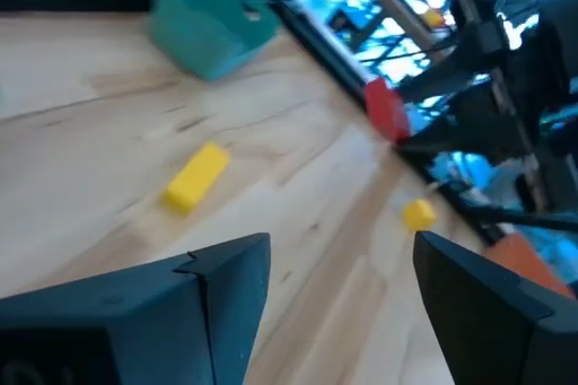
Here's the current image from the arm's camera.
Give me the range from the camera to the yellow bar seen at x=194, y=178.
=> About 11.5 in.
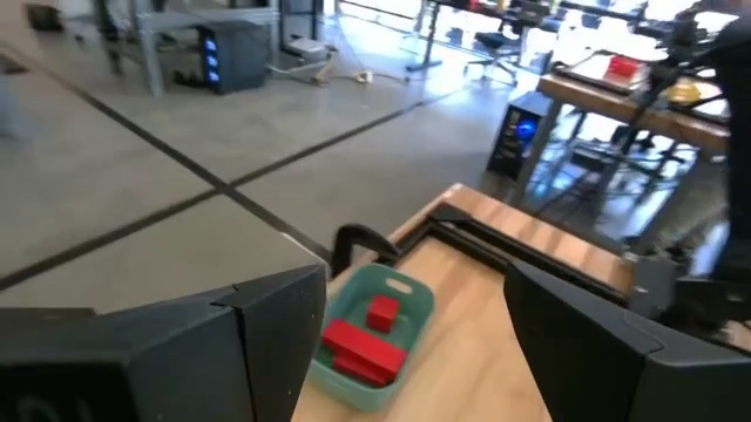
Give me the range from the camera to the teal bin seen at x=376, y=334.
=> About 17.9 in.
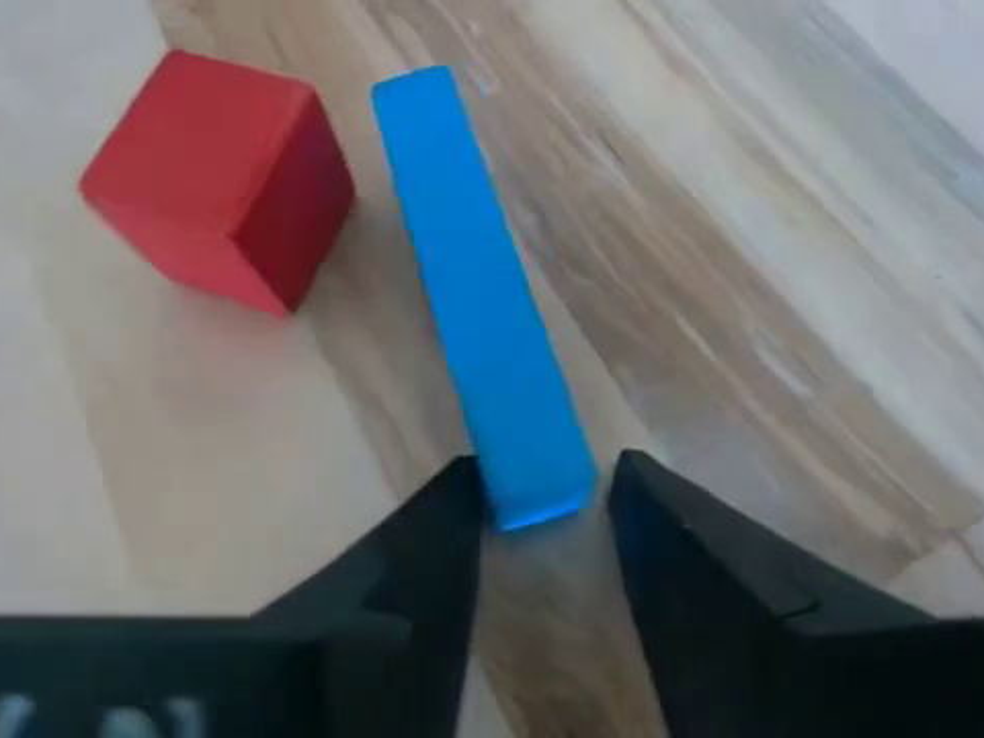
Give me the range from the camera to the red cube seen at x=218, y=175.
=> About 3.5 in.
